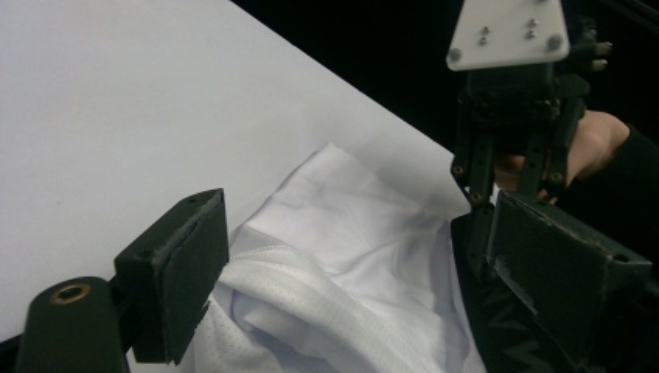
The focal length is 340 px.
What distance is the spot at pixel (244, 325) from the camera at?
12.6 cm.
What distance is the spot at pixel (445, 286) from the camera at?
24.6 cm.
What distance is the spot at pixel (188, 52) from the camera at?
32.7 cm.
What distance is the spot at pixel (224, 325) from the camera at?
11.9 cm.
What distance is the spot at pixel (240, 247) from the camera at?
18.6 cm.
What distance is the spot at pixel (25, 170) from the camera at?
16.2 cm.
